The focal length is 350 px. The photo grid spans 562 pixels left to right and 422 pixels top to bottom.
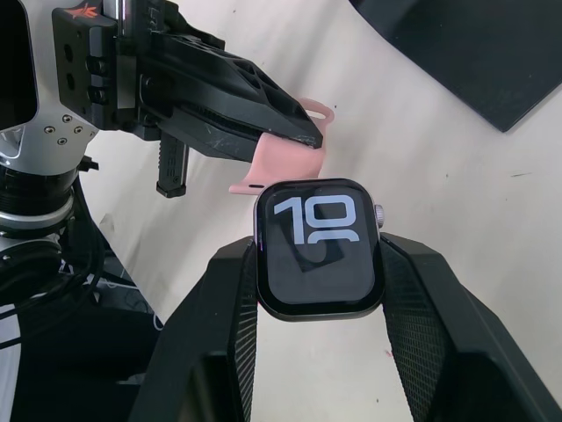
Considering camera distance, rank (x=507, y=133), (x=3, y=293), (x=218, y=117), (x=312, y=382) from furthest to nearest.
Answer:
(x=3, y=293)
(x=312, y=382)
(x=507, y=133)
(x=218, y=117)

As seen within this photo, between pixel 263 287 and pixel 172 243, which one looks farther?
pixel 172 243

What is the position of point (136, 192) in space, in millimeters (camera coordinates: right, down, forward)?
(-161, -21, 379)

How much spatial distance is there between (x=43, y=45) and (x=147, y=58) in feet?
0.140

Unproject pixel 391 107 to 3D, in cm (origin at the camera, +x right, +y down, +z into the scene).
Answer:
(6.5, -6.3, 20.7)

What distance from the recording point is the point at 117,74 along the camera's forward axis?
0.122 metres

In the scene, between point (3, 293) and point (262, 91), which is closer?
point (262, 91)

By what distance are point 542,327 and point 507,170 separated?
7.0cm

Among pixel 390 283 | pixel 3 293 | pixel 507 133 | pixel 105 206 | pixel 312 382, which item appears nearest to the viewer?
pixel 390 283

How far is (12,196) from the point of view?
223mm

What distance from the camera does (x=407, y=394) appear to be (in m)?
0.077

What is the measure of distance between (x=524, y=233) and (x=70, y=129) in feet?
0.803

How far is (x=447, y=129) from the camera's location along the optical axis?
0.184 metres

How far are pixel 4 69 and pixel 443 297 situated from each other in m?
0.154

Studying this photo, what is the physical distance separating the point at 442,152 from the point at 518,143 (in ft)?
0.112

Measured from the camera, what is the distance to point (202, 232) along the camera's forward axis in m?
0.293

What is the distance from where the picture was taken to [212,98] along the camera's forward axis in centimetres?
10.9

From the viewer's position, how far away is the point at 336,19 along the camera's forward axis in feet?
0.817

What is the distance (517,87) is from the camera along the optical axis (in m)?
0.161

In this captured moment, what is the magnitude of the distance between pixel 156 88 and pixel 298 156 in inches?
2.33

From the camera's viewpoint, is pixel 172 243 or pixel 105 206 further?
pixel 105 206

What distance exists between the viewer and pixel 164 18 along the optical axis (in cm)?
12.8

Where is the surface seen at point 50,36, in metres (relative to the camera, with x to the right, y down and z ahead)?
(-0.086, -0.065, 0.126)
